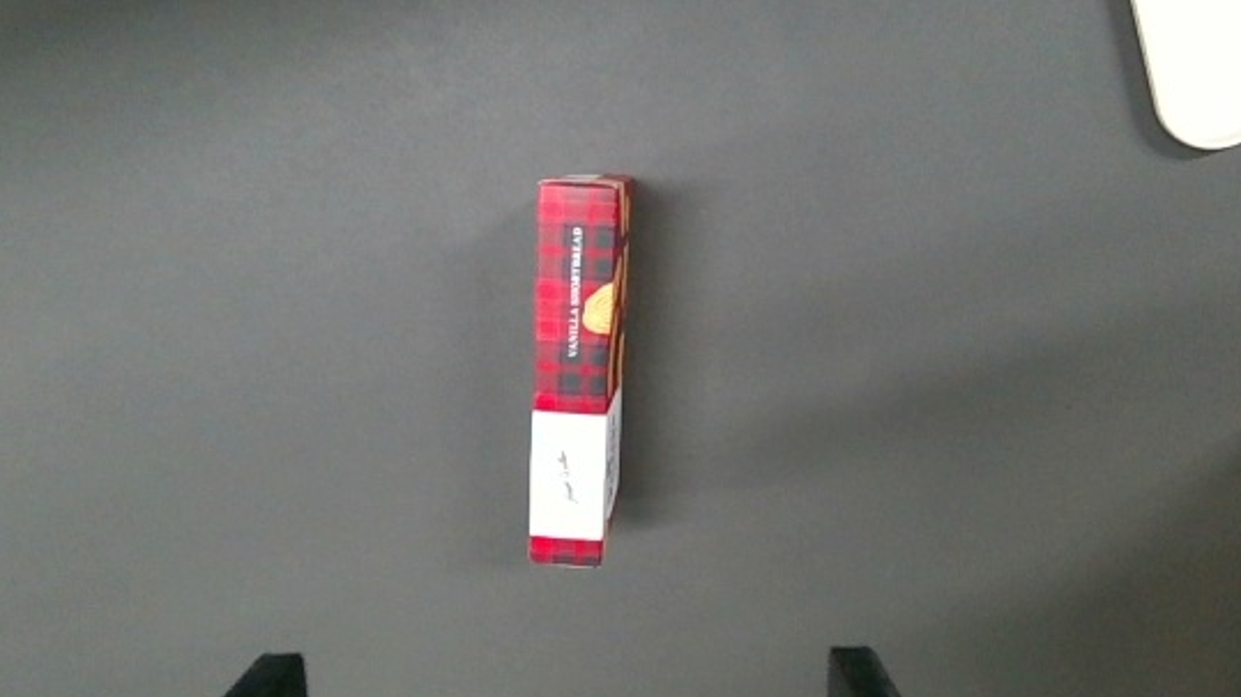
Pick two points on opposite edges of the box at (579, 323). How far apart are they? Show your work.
Real size ≈ 21.6 cm
Edges: (570, 565), (586, 176)
Size in the image = sqrt((586 - 570)^2 + (565 - 176)^2) = 389 px
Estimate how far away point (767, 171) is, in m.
0.537
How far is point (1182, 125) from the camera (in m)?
0.511
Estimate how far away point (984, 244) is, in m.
0.537
